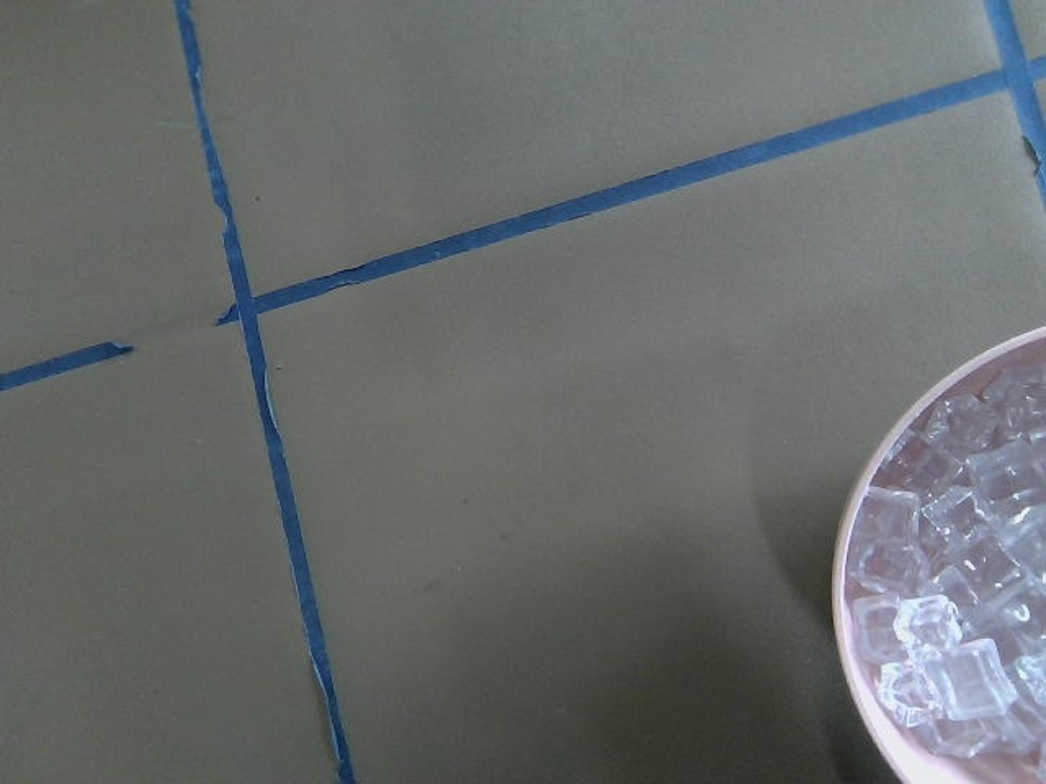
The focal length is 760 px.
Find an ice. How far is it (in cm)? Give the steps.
Location: (968, 677)
Edge pixels: (955, 647), (986, 718)
Span in pixels = √((986 - 955)² + (718 - 647)²) = 77 px
Real span ≈ 3.0 cm
Depth = focal length × real span / span in pixels = 760 × 3.0 / 77 = 29.6 cm
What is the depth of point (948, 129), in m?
0.35
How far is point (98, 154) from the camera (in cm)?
44.4
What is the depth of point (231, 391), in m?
0.42
